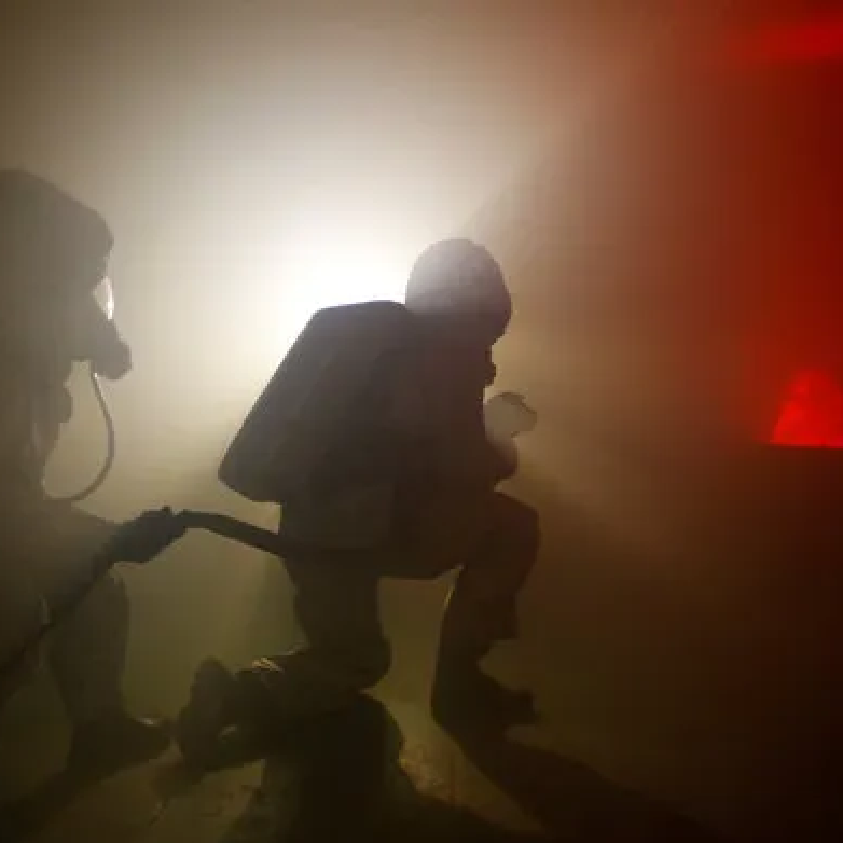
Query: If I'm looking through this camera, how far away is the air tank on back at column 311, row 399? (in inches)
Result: 84.1 inches
